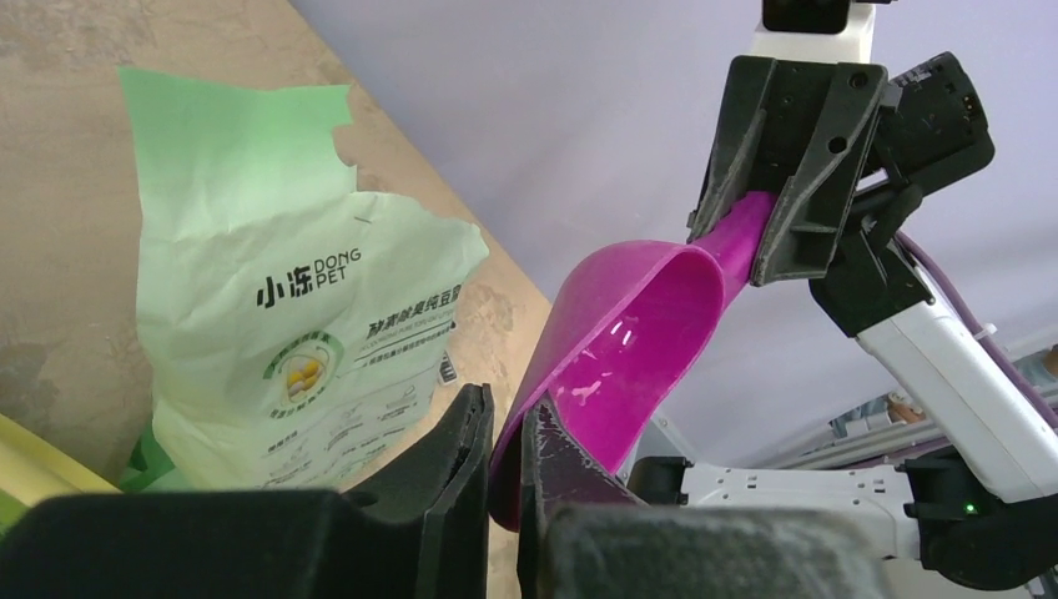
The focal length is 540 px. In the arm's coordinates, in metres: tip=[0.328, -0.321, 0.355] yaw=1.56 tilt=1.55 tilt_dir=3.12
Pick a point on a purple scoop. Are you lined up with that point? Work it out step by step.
Purple scoop: at (615, 381)
Going straight down, the gripper lands at: (508, 395)
Error right in the image ≈ 0.046 m
Error up in the image ≈ 0.024 m
Image right, in the arm's axes = (cos(yaw), sin(yaw)) = (cos(1.56), sin(1.56)) = (0.011, 1.000)
Image up, in the arm's axes = (-sin(yaw), cos(yaw)) = (-1.000, 0.011)
Move = error right × image right + error up × image up = 0.046 × (0.011, 1.000) + 0.024 × (-1.000, 0.011) = (-0.023, 0.046) m
Goal = tip + move = (0.328, -0.321) + (-0.023, 0.046) = (0.305, -0.275) m
Distance to move = √((-0.023)² + 0.046²) = 0.051 m
Lined up (within 0.02 m)? 0.051 ≥ 0.02, so no
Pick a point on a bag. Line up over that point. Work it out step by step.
Bag: at (306, 271)
Going straight down, the gripper lands at: (508, 395)
Error right in the image ≈ -0.040 m
Error up in the image ≈ 0.097 m
Image right, in the arm's axes = (cos(yaw), sin(yaw)) = (cos(1.56), sin(1.56)) = (0.011, 1.000)
Image up, in the arm's axes = (-sin(yaw), cos(yaw)) = (-1.000, 0.011)
Move = error right × image right + error up × image up = -0.040 × (0.011, 1.000) + 0.097 × (-1.000, 0.011) = (-0.097, -0.039) m
Goal = tip + move = (0.328, -0.321) + (-0.097, -0.039) = (0.231, -0.360) m
Distance to move = √((-0.097)² + (-0.039)²) = 0.105 m
Lined up to begin with (within 0.02 m)? 0.105 ≥ 0.02, so no
